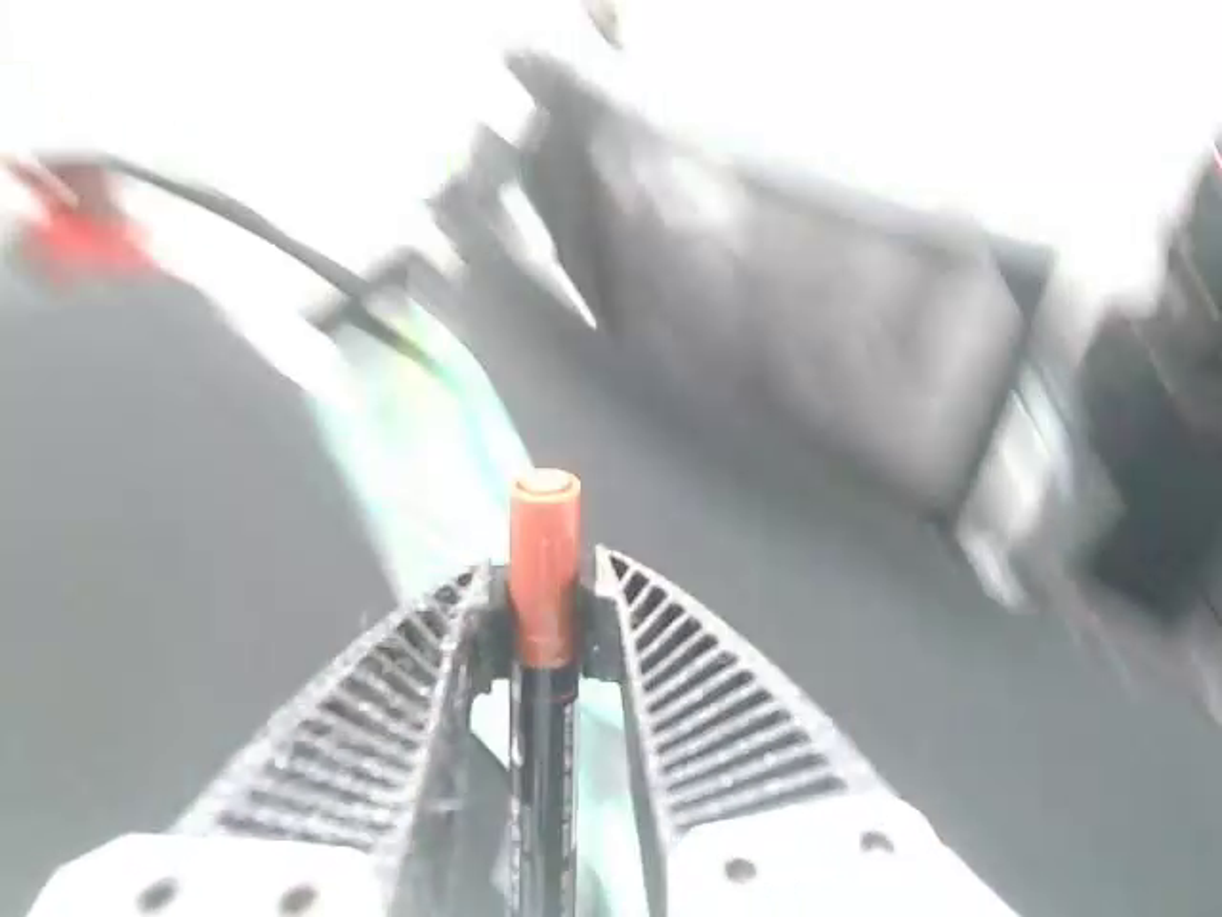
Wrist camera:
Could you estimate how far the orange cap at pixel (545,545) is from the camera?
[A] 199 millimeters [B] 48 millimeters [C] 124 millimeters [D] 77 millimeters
C

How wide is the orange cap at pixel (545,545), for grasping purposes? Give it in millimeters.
10 millimeters

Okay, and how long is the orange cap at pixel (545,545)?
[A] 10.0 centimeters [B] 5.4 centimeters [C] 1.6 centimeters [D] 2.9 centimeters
D

